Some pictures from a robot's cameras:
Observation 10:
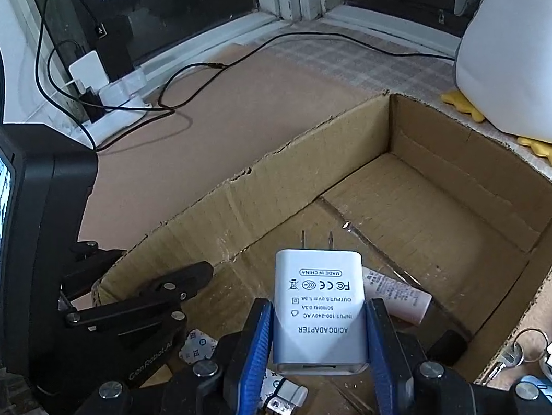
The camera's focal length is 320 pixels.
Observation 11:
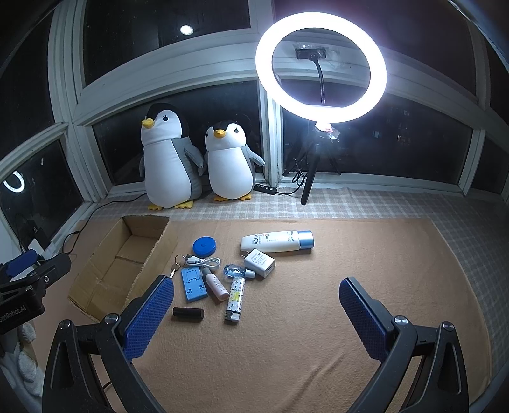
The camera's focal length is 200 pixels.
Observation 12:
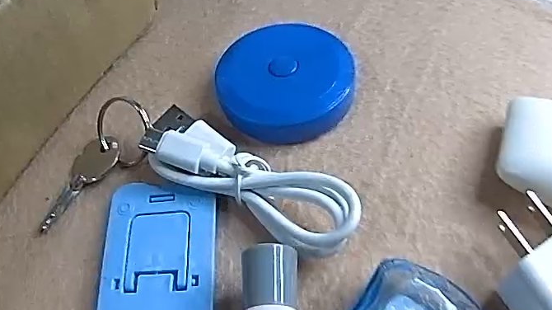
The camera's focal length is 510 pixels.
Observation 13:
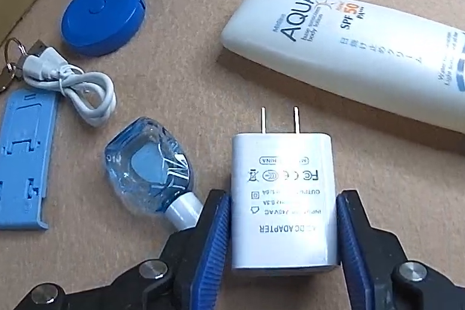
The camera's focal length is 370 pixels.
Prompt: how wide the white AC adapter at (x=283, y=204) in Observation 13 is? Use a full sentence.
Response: To grasp the white AC adapter at (x=283, y=204) in Observation 13, the gripper must open about 3.4 centimetres.

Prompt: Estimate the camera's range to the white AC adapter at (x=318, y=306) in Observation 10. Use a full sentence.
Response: The white AC adapter at (x=318, y=306) in Observation 10 has a depth from the camera of 11.5 centimetres.

